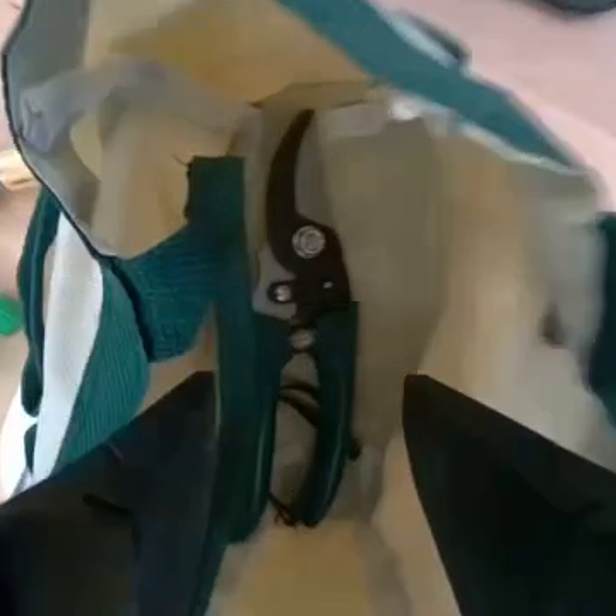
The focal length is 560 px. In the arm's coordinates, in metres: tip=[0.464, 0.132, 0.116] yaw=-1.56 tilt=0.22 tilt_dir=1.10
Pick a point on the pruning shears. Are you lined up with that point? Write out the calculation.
Pruning shears: pixel (302, 293)
Spot straight below the gripper: (350, 275)
Error right in the picture ≈ -0.020 m
Error up in the picture ≈ -0.008 m
Picture right, in the arm's axes = (cos(yaw), sin(yaw)) = (cos(-1.56), sin(-1.56)) = (0.011, -1.000)
Picture up, in the arm's axes = (-sin(yaw), cos(yaw)) = (1.000, 0.011)
Move = error right × picture right + error up × picture up = -0.020 × (0.011, -1.000) + (-0.008) × (1.000, 0.011) = (-0.008, 0.020) m
Target = tip + move = (0.464, 0.132) + (-0.008, 0.020) = (0.456, 0.152) m
Distance to move = √((-0.008)² + 0.020²) = 0.022 m
Lined up (within 0.02 m)? 0.022 ≥ 0.02, so no
